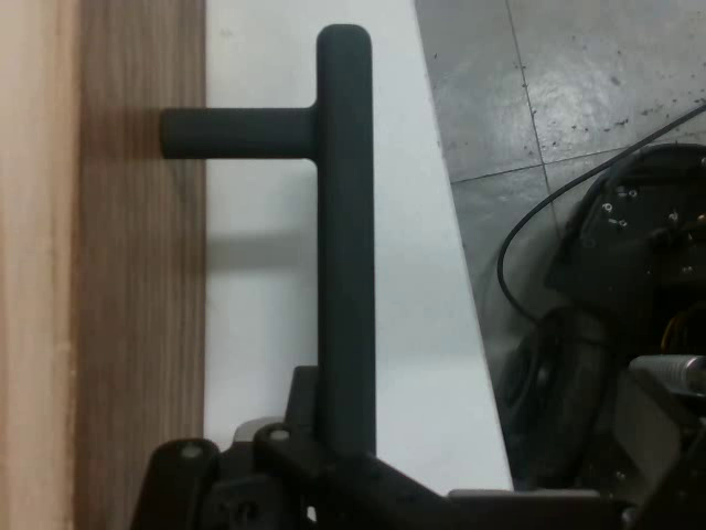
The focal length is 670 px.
Prompt: Which is at a greater distance from the camera, the handle @ (343, 222) or the point at (623, 255)? Reply in plain English.
Response: The point at (623, 255), it's more distant.

Prompt: Which is at a greater distance from the camera, the point at (63, 122) or the point at (308, 59)? Reply in plain English.
Response: The point at (308, 59), it's more distant.

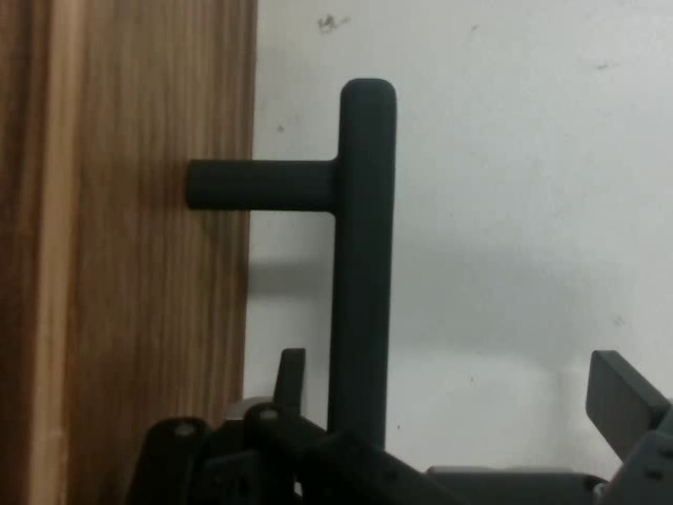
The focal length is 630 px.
Prompt: Which is at a greater distance from the camera, the black bar handle @ (365, 254) or the point at (558, 442)? Reply in plain English.
Response: The point at (558, 442), it's more distant.

